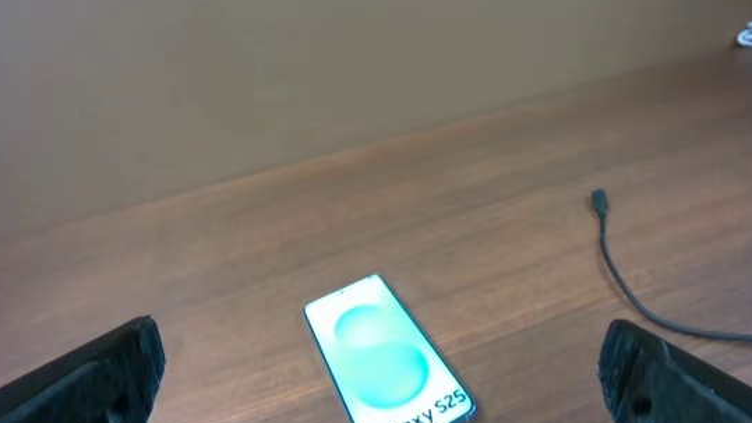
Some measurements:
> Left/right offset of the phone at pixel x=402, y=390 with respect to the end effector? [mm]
9 millimetres right
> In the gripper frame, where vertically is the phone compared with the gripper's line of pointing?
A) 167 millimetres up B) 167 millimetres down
B
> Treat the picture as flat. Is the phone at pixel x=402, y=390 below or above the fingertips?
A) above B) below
B
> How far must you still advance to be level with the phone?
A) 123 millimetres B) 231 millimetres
A
